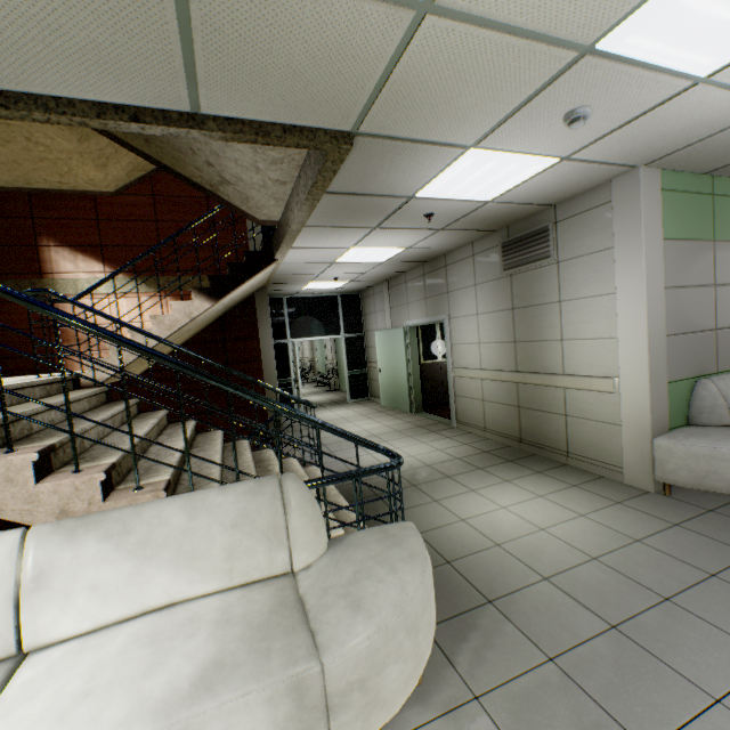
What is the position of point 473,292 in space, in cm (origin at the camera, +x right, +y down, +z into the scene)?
(184, -122, 616)

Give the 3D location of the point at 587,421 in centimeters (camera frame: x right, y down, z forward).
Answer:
(271, 69, 443)

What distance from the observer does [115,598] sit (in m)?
1.71

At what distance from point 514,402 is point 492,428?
2.50 ft

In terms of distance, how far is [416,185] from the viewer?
3537 mm

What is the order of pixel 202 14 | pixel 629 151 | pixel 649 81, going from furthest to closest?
pixel 629 151
pixel 649 81
pixel 202 14

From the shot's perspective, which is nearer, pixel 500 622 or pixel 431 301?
pixel 500 622

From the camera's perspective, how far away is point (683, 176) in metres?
3.85

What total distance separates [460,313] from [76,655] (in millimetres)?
6207

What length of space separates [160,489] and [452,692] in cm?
197

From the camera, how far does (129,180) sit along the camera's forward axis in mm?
6941

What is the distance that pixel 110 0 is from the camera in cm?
146

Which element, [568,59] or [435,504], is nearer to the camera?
[568,59]

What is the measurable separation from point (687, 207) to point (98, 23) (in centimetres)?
514

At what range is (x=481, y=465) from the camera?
4969 mm

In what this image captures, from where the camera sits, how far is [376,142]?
2.69 metres

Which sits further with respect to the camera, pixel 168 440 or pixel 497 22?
pixel 168 440

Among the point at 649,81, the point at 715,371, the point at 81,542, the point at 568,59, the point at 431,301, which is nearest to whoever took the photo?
the point at 81,542

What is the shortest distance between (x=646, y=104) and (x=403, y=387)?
6774mm

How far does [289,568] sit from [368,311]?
903 centimetres

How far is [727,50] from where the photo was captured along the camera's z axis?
2066 mm

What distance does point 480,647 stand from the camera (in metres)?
2.14

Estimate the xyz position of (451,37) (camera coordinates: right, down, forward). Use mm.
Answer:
(423, -1613, 1795)
